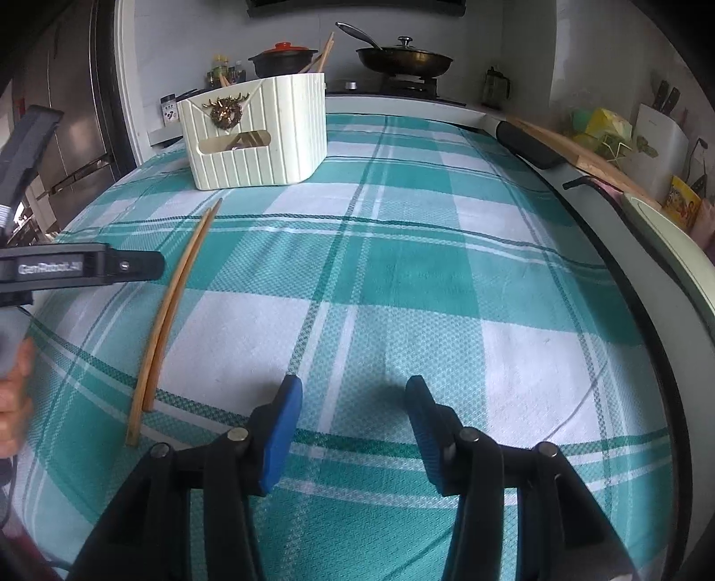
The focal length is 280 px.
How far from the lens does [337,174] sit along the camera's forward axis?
29.1 centimetres

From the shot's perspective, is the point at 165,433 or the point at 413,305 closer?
the point at 165,433

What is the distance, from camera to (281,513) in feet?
0.281

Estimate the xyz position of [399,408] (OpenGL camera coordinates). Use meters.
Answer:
(0.021, -0.045, -0.118)

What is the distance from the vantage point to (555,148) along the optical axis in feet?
0.857

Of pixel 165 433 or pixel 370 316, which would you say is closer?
pixel 165 433

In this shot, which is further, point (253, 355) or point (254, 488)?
point (253, 355)

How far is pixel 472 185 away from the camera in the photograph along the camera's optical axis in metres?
0.280

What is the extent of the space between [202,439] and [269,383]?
0.044 meters

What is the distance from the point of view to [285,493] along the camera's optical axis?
92mm

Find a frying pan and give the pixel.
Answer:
[404, 61]

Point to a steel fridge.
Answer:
(67, 111)

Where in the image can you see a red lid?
(283, 47)

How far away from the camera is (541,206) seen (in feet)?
0.859

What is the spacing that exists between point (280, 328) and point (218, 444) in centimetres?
8.6

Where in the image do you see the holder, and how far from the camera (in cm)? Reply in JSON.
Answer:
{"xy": [254, 134], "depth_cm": 23.5}

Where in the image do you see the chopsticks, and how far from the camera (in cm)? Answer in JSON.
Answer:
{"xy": [174, 304], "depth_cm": 15.8}

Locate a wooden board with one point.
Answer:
(581, 153)

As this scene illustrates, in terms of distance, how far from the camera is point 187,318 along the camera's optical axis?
0.498ft

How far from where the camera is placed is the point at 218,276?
17.8 centimetres

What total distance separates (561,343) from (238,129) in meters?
0.336

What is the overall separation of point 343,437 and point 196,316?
115 millimetres

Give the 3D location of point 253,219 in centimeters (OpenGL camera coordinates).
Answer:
(-8.9, 8.1, -22.7)
